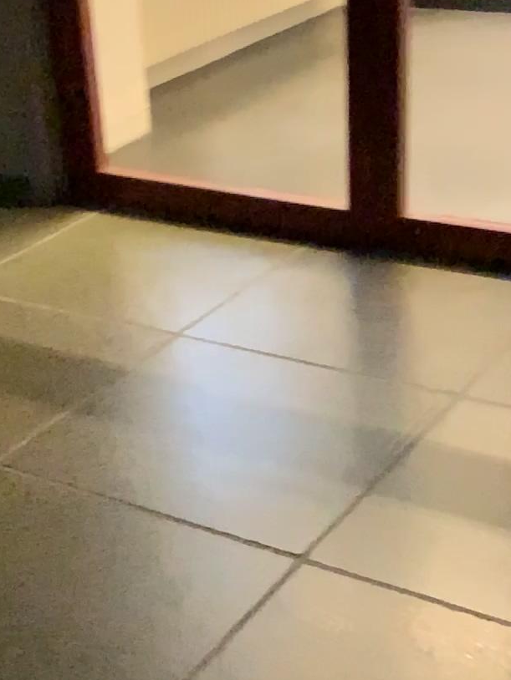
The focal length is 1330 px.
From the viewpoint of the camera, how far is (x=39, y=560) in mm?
2351

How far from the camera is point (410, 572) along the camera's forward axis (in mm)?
2266

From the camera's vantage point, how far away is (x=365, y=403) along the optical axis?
2.82 metres

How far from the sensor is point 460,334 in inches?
122

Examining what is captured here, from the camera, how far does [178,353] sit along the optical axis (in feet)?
10.2

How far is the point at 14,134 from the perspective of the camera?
410 cm

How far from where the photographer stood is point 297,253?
3.65 meters

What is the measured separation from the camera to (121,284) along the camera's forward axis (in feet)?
11.5

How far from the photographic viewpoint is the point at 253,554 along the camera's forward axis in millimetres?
2342
